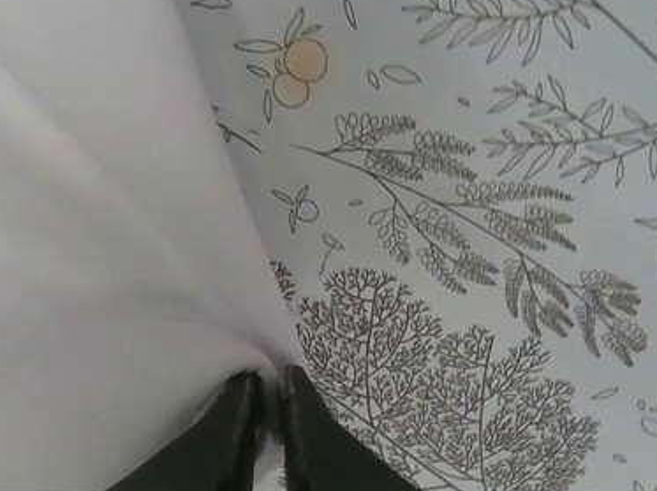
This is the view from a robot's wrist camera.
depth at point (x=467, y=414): 20.4 centimeters
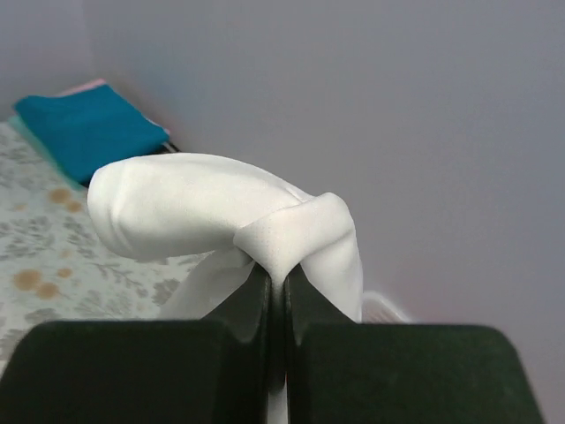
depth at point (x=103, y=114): 77.5 centimeters
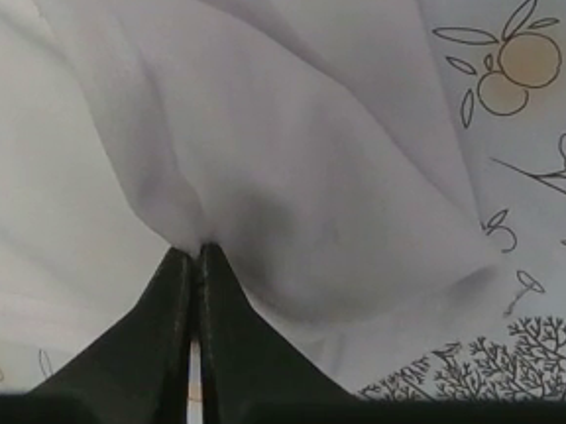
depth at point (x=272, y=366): 8.9 centimeters
